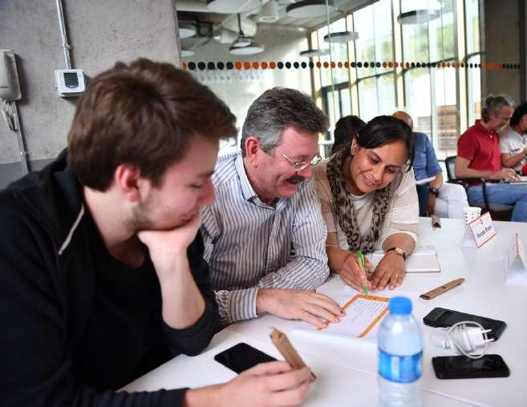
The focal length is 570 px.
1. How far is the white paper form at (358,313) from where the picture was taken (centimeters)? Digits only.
114.8
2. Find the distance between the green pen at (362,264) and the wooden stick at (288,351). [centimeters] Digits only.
48.0
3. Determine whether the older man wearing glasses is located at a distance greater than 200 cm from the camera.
No
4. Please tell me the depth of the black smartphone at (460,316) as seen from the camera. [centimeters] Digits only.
109.5
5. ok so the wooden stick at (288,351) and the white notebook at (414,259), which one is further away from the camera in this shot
white notebook
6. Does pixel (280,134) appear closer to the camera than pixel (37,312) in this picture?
No
